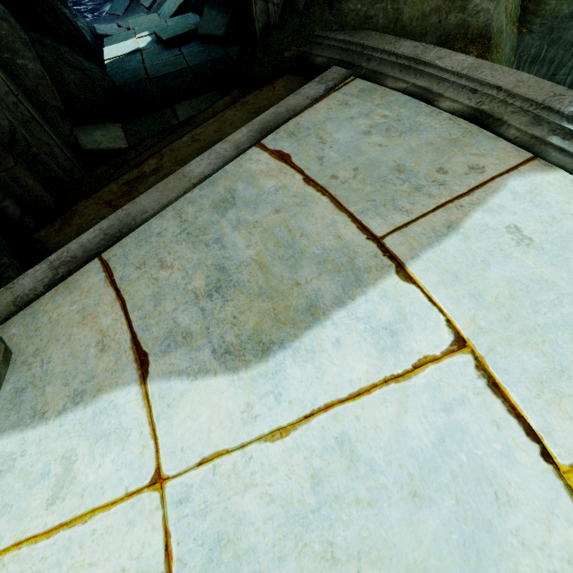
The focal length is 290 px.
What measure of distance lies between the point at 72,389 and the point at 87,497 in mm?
494

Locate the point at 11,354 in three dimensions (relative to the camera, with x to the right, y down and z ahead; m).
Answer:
(-1.49, 0.37, 1.55)

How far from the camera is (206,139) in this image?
2643 mm

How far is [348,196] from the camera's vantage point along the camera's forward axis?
1876 mm

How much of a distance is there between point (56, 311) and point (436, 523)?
6.88 ft

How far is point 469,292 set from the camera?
1.43 metres

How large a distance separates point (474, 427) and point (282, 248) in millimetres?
1243

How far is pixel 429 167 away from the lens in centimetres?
193

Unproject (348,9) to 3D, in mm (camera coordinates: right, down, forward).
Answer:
(588, -2620, 2709)

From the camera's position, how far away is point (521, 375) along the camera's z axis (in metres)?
1.21

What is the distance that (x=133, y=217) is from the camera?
6.46 feet

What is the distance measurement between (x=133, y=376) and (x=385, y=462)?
1195 millimetres

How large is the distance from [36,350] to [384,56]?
134 inches

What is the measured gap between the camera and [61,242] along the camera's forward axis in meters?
2.15

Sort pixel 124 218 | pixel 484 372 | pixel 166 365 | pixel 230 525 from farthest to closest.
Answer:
pixel 124 218, pixel 166 365, pixel 484 372, pixel 230 525

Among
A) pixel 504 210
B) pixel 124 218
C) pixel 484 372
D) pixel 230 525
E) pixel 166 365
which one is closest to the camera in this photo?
pixel 230 525

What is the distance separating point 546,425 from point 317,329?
96 cm

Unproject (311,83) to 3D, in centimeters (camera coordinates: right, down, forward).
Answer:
(23, -187, 264)

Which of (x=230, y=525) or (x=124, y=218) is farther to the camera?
(x=124, y=218)

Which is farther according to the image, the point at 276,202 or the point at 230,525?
the point at 276,202

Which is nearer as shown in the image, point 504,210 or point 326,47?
point 504,210

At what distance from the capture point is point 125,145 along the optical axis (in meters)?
4.08

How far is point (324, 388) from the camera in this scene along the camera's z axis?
50.1 inches
